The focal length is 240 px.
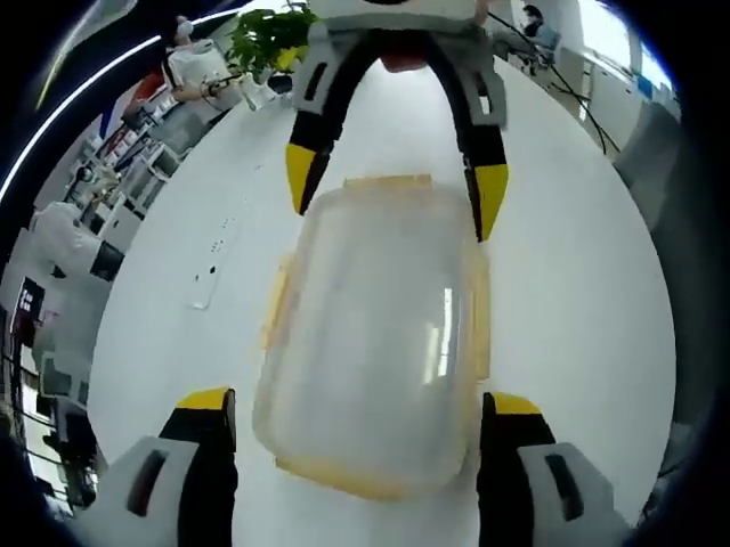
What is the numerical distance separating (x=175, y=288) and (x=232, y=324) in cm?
17.5

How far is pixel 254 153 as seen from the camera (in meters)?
0.417

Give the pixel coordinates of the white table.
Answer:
[570, 296]

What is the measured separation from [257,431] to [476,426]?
7.03 inches

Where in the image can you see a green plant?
(268,29)

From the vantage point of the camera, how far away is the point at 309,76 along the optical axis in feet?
0.327

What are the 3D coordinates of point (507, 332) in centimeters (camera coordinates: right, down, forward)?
(10.9, 3.8, 15.7)

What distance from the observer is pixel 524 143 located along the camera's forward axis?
0.237 meters

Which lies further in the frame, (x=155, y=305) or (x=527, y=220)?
(x=155, y=305)

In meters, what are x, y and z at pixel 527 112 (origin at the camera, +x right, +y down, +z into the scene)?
(0.291, -0.299, 0.269)

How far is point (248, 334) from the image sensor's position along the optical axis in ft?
0.726

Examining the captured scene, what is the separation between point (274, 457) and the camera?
0.157m

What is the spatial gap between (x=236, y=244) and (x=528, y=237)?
13.38 inches

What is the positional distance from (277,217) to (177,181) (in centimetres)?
63.9

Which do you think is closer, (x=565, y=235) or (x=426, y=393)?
(x=426, y=393)

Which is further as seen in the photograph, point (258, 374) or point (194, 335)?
point (194, 335)

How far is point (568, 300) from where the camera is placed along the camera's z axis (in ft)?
0.485

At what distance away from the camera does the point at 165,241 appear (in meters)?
0.394

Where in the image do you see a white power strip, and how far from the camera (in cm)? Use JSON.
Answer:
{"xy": [211, 274], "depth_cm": 28.2}

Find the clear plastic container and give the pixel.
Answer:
(371, 342)

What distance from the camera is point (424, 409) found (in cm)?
13.9
